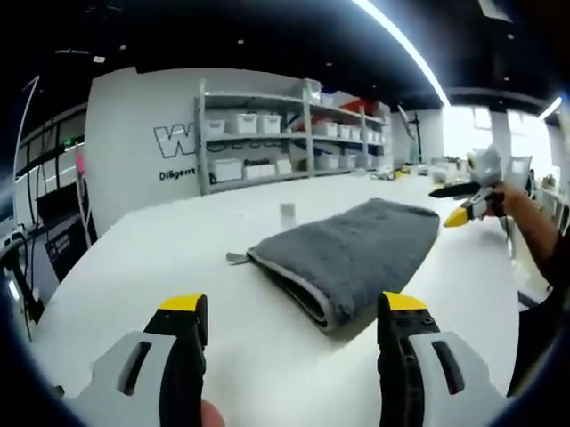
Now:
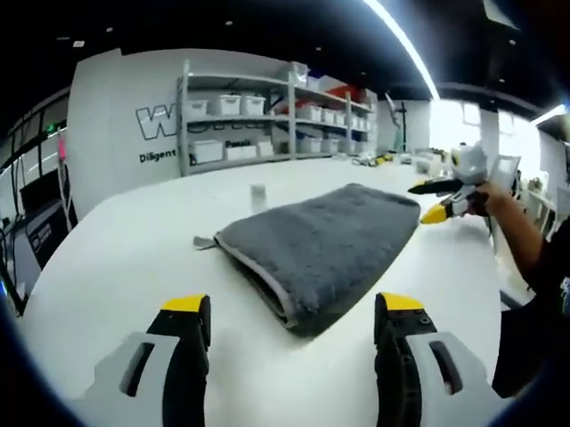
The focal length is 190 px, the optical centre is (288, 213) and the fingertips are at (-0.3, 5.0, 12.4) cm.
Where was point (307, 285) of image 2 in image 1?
[343, 291]
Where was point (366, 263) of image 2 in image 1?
[393, 272]
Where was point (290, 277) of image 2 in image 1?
[327, 285]
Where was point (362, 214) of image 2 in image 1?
[385, 228]
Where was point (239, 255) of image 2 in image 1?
[276, 268]
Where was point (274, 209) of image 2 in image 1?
[304, 225]
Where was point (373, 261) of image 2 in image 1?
[399, 269]
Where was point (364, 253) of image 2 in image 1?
[390, 262]
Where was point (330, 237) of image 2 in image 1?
[359, 250]
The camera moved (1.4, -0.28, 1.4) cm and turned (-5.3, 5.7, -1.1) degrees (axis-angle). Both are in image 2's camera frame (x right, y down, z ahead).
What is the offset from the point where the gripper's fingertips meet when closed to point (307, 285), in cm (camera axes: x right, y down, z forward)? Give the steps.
In image 1: (343, 291)
Lens distortion: too large to triangulate
Estimated depth ≈ 13.4 cm
Right of the camera ≈ 1.5 cm
Down from the camera ≈ 5.4 cm
Offset = (right, down, depth) - fingertips = (1.5, 5.4, 13.4) - (-0.3, 5.0, 12.4) = (1.8, 0.4, 1.0) cm
Would the fingertips close on that exact spot? maybe
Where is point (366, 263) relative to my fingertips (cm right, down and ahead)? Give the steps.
In image 1: (393, 272)
Lens distortion: too large to triangulate
Estimated depth ≈ 16.6 cm
Right of the camera ≈ 7.5 cm
Down from the camera ≈ 4.8 cm
Offset = (right, down, depth) - fingertips = (7.5, 4.8, 16.6) - (-0.3, 5.0, 12.4) = (7.8, -0.2, 4.2) cm
Would the fingertips close on that exact spot? no
